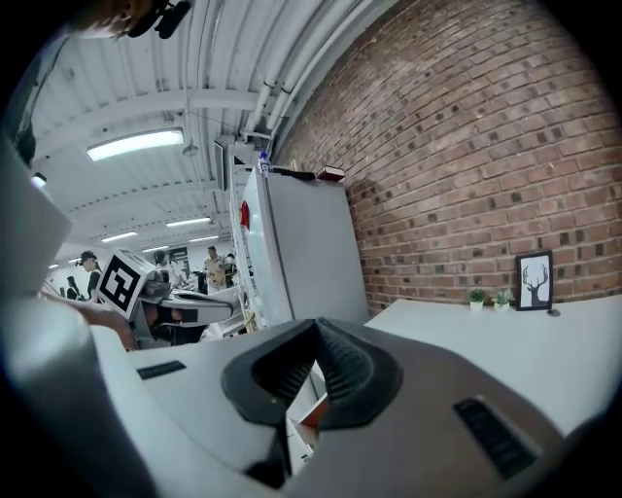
Q: Depth estimate for the spot at pixel (254, 304), please. Tell me briefly.
A: The camera is 103.5 centimetres from the spot at pixel (254, 304).
Q: Looking at this photo, what's the depth of the spot at pixel (258, 307)? Tell me briefly.
A: Maybe 105.0 centimetres.
Q: Could you tell me how far apart the spot at pixel (343, 147) and the spot at pixel (303, 316) really are? Tell me briefly.
A: Approximately 108.4 centimetres.
Q: Depth to the spot at pixel (305, 114), please. Tell me briefly.
A: Around 116.6 centimetres.
Q: how far apart the spot at pixel (252, 346) and the spot at pixel (305, 114)
Tell me briefly.
A: I get 177.6 centimetres.
Q: Does the spot at pixel (343, 147) lie farther from the camera than the spot at pixel (303, 316)?
A: Yes.
Q: closer one? the spot at pixel (252, 241) / the spot at pixel (252, 346)
Tell me briefly.
A: It looks like the spot at pixel (252, 346) is nearer.
